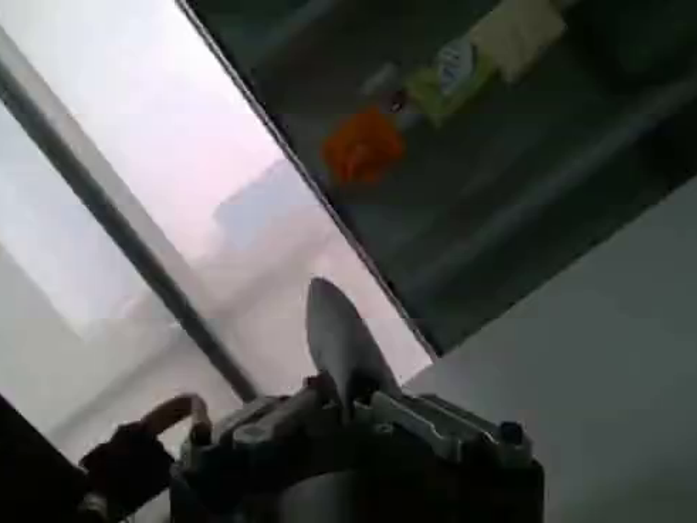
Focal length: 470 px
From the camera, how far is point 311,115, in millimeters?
1509 millimeters

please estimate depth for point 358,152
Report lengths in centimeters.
112.6 centimeters

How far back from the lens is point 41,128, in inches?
63.4 inches

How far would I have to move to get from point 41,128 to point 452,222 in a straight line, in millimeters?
1475 millimeters

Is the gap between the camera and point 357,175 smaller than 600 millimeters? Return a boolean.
false

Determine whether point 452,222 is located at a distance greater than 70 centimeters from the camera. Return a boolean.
true

